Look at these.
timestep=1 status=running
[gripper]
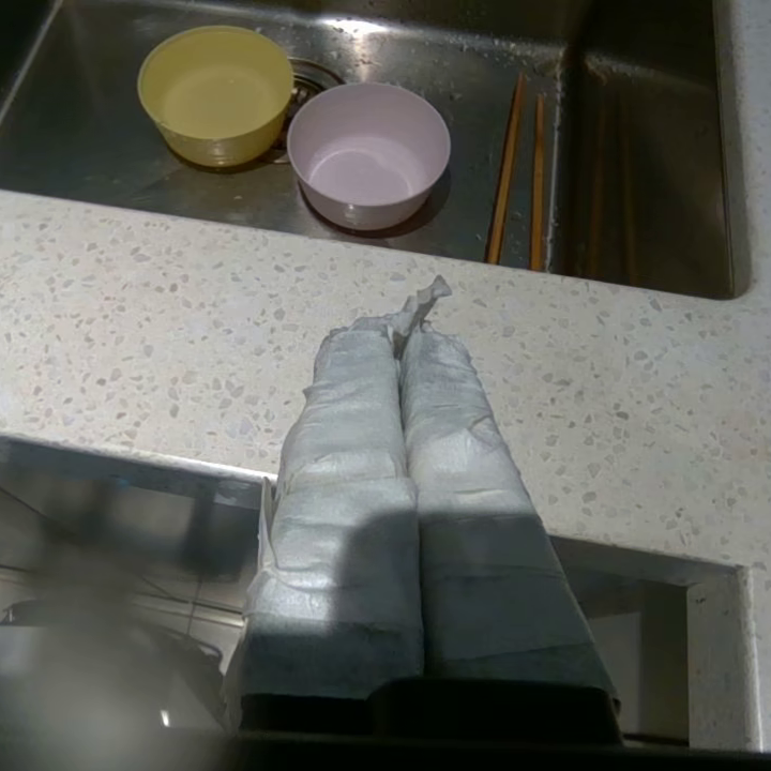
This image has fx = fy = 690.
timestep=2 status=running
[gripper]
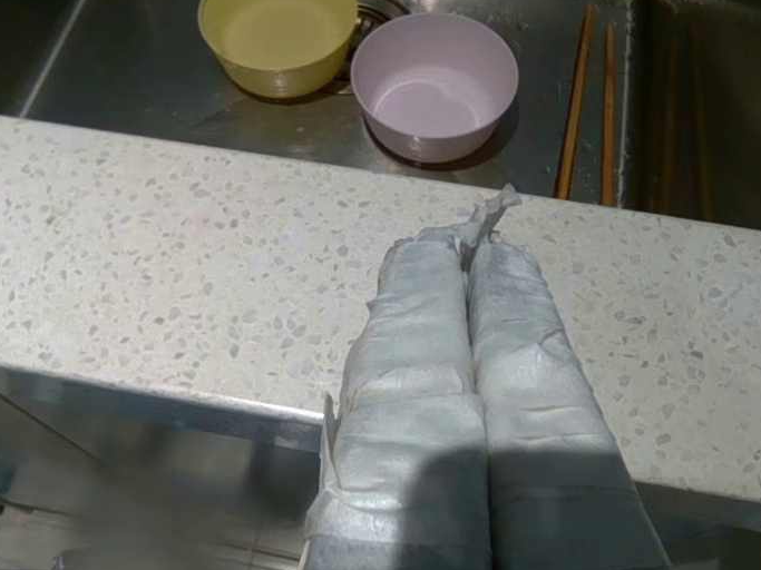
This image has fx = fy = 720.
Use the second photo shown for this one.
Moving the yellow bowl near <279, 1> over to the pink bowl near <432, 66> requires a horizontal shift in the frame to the right.
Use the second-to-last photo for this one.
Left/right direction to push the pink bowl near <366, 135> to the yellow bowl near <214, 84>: left.
